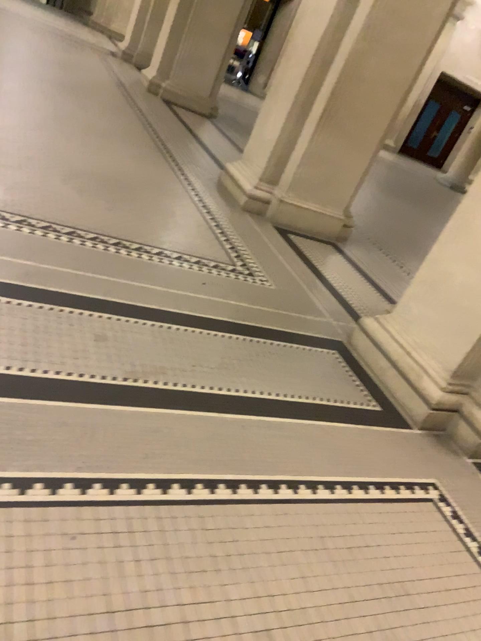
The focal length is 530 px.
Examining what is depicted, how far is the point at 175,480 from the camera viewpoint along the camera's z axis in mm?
1660

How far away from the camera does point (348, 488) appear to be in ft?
6.50

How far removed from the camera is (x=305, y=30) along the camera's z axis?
4.23 m

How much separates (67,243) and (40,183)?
0.79 metres

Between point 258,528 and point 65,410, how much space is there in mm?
723

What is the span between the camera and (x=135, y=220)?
135 inches

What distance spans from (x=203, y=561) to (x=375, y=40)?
397 cm

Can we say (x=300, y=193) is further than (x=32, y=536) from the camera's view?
Yes

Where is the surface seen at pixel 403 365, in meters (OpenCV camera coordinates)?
(0.84, 0.27, 2.74)

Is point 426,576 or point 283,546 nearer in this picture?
point 283,546

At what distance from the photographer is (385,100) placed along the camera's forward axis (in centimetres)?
448

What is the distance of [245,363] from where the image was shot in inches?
97.4

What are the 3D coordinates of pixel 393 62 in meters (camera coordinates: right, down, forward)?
(1.23, -2.01, 4.26)

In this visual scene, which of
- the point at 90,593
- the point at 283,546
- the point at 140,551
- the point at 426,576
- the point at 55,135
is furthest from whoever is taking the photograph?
the point at 55,135

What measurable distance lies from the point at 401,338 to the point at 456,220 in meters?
0.66

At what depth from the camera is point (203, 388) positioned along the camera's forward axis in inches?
85.4

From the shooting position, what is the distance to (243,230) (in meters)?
4.15

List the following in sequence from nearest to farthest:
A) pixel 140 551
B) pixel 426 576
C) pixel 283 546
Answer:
1. pixel 140 551
2. pixel 283 546
3. pixel 426 576

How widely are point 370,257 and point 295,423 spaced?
310 cm

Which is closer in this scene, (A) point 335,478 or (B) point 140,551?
(B) point 140,551

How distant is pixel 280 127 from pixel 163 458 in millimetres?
3452

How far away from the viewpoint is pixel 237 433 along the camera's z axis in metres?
2.01

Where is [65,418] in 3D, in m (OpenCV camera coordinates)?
(-0.56, 0.34, 1.72)
